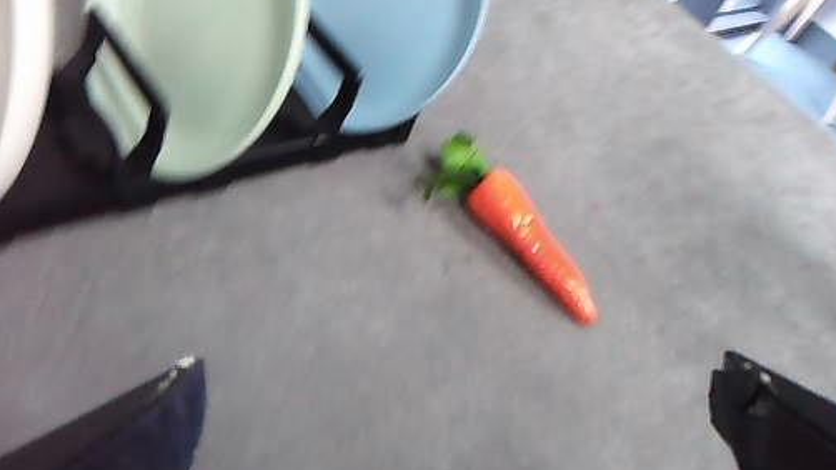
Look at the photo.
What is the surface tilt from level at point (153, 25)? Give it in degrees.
61
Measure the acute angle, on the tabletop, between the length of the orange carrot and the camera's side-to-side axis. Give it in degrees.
42
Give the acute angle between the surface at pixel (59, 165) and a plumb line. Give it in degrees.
83
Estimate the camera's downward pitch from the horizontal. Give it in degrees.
44
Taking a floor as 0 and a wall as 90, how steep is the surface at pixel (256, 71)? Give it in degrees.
63
